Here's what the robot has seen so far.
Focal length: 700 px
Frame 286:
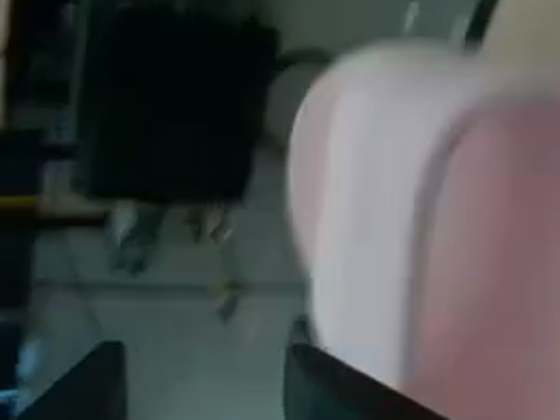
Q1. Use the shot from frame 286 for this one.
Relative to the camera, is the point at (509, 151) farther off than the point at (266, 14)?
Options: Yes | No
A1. No

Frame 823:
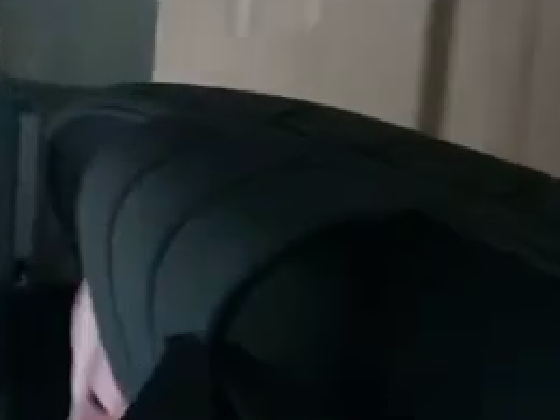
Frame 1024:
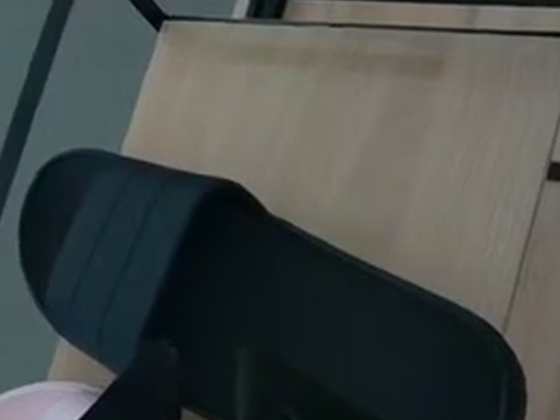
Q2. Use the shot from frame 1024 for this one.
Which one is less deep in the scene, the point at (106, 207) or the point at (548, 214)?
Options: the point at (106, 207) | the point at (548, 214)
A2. the point at (106, 207)

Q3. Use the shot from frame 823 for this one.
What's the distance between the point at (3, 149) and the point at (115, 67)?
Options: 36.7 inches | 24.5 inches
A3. 24.5 inches

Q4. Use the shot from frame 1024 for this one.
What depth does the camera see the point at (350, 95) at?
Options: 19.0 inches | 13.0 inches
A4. 13.0 inches

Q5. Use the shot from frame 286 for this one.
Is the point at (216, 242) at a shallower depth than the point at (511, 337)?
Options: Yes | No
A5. No

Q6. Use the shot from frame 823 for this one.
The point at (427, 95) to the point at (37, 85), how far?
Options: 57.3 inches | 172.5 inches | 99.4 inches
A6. 99.4 inches

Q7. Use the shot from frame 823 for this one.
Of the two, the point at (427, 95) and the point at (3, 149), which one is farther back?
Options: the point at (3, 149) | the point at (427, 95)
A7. the point at (3, 149)

